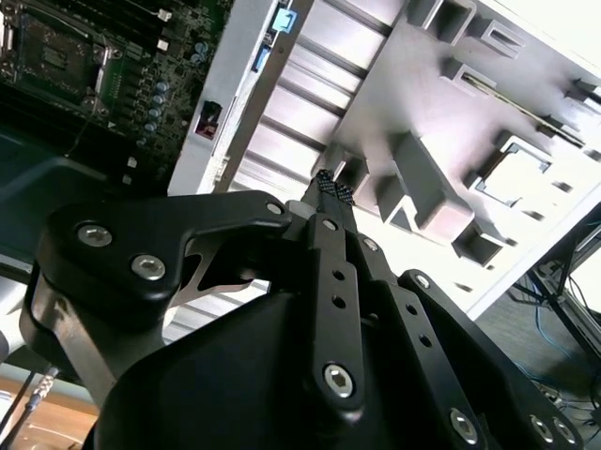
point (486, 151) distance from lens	364 mm
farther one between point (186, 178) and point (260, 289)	point (260, 289)
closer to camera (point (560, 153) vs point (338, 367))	point (338, 367)
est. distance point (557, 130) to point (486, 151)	59 mm
